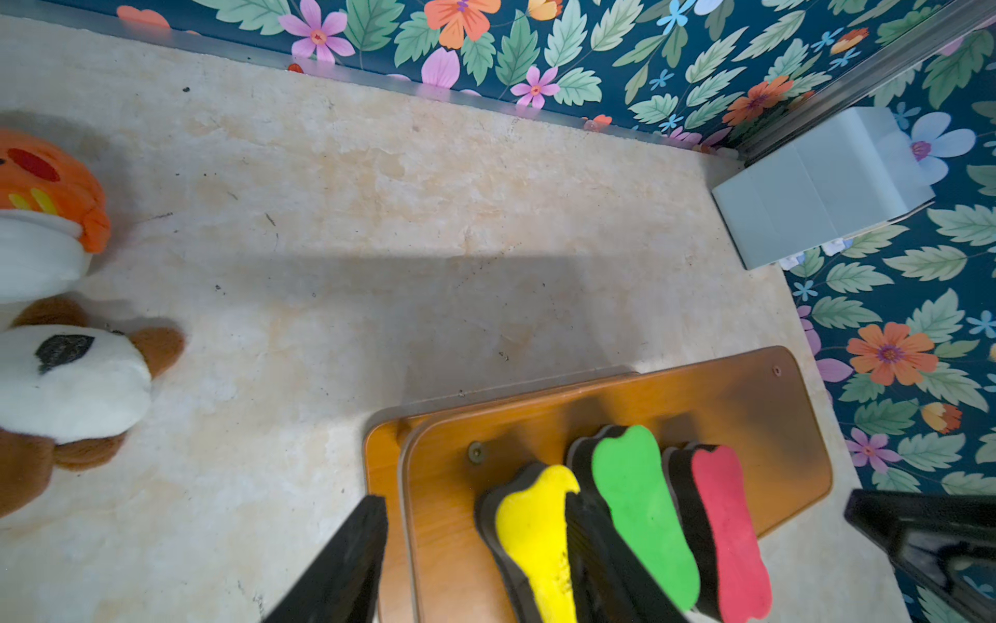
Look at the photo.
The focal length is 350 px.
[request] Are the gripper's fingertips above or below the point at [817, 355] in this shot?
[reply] The gripper's fingertips appear below the point at [817, 355] in the shot.
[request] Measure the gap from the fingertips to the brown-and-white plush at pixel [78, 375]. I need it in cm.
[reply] The straight-line distance between the gripper tips and the brown-and-white plush at pixel [78, 375] is 22.9 cm.
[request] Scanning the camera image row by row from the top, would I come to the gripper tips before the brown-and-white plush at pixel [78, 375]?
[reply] No.
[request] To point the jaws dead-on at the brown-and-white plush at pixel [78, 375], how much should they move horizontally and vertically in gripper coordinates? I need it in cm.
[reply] The sideways and vertical offset from the gripper's axis to the brown-and-white plush at pixel [78, 375] is 21.1 cm to the left and 2.0 cm down.
